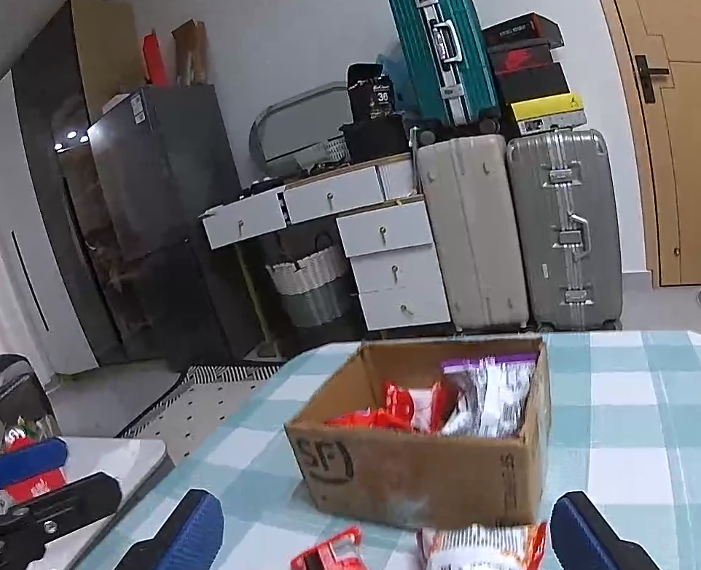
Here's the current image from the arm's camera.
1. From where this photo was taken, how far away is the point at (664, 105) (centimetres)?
Depth: 165.5 cm.
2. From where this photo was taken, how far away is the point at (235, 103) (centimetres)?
Depth: 245.8 cm.
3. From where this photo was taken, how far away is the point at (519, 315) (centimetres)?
Depth: 172.1 cm.
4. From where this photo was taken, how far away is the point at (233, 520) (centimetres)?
Depth: 44.1 cm.
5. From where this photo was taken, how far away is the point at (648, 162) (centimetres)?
Depth: 177.8 cm.
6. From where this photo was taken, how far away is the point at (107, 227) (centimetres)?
Depth: 252.7 cm.
